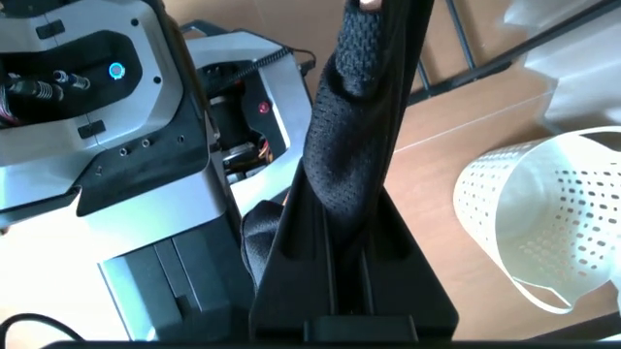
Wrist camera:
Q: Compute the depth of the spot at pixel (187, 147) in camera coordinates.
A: 333 millimetres.
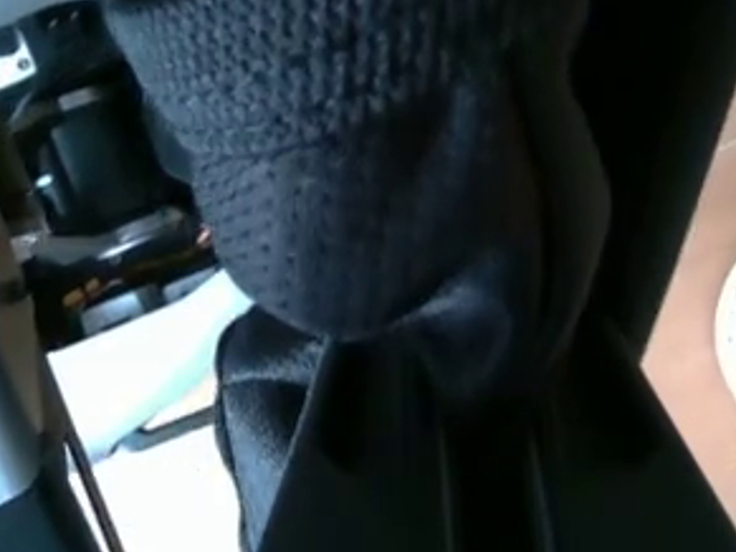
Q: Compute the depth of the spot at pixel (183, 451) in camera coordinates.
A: 1141 millimetres.
